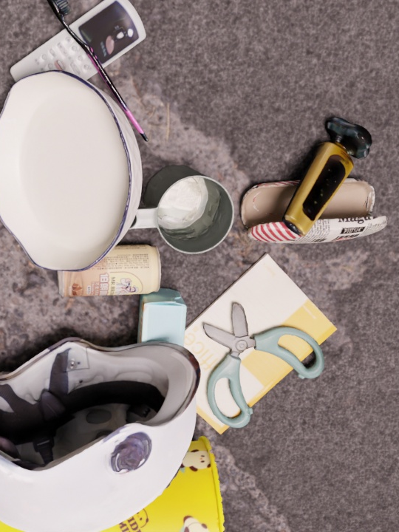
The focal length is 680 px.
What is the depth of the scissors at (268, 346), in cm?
85.7
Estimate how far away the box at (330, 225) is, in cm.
78.6
